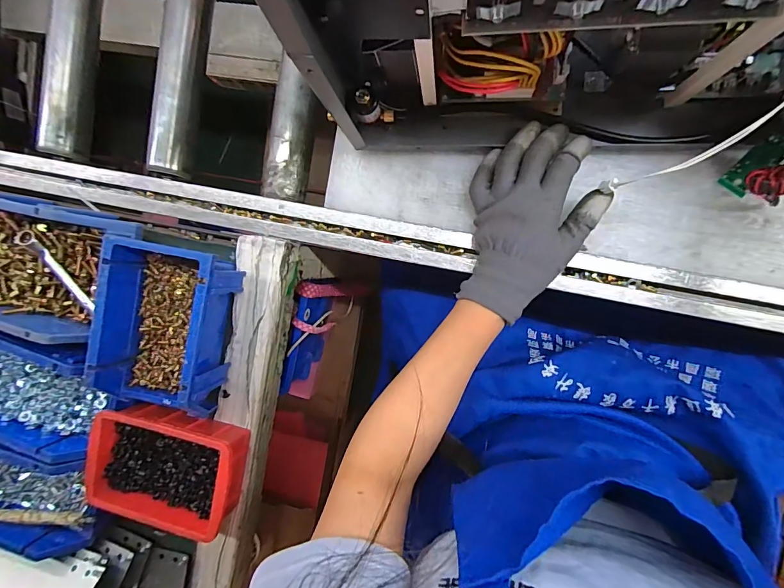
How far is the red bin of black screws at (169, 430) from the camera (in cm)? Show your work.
Endpoints: (86, 447), (242, 488)
Actual size ~ 16.2 cm
Apparent size = sqrt((242 - 86)**2 + (488 - 447)**2) = 161 px
Focal length ~ 390 px
Depth = focal length * actual size / apparent size = 390 * 16.2 / 161 = 39.2 cm
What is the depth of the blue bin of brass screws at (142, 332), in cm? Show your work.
Endpoints: (174, 244), (148, 402)
Actual size ~ 15.4 cm
Apparent size = sqrt((174 - 148)**2 + (402 - 244)**2) = 160 px
Depth = focal length * actual size / apparent size = 390 * 15.4 / 160 = 37.5 cm
